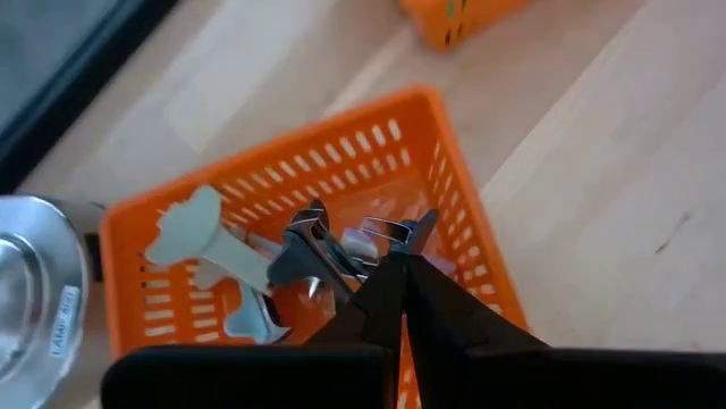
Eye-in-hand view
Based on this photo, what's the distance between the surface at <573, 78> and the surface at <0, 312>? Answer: 30 centimeters
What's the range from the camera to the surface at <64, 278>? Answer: 18 centimeters
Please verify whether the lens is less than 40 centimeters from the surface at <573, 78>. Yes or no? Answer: yes
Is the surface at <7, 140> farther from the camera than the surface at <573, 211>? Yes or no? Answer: yes
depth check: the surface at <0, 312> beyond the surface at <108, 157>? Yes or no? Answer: no
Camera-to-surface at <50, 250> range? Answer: 19 centimeters
